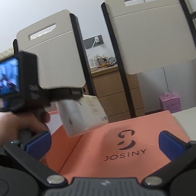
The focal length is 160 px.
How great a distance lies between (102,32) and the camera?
1404mm

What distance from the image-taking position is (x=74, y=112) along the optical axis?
0.918ft

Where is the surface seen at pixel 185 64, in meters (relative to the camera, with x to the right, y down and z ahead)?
(0.500, -0.189, 0.843)

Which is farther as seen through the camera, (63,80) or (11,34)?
(11,34)

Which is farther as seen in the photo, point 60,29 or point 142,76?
point 142,76

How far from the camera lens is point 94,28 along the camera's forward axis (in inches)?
55.26

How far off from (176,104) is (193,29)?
0.734m

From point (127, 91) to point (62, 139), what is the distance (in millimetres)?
303

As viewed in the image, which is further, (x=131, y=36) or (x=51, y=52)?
(x=51, y=52)

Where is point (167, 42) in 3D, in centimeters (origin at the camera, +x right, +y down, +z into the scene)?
(25.9, -20.5, 55.8)

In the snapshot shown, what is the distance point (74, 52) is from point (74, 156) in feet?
1.306

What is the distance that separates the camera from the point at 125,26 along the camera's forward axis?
0.578 meters

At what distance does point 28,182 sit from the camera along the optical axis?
0.053 metres

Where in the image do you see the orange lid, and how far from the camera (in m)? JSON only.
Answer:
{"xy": [131, 140], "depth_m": 0.423}

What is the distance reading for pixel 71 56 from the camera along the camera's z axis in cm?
64.2

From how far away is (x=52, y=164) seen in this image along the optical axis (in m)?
0.342

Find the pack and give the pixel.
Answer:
(82,115)

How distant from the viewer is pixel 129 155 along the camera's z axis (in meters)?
0.357

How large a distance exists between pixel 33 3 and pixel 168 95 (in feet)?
5.108
